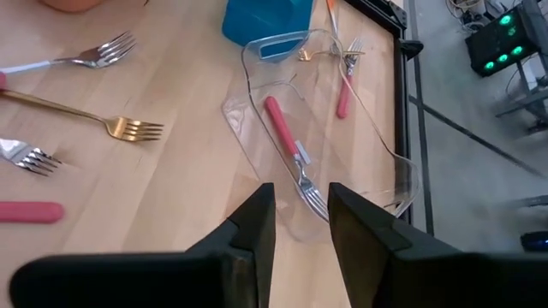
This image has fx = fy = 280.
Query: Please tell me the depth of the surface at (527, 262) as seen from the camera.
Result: 3.5 centimetres
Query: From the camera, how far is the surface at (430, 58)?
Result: 268.2 centimetres
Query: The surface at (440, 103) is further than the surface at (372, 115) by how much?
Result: 193.7 centimetres
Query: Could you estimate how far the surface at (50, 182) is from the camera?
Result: 26.9 centimetres
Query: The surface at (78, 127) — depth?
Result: 29.6 centimetres
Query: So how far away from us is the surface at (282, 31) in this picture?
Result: 49.5 centimetres
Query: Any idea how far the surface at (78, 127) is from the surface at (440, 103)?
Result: 280.0 centimetres
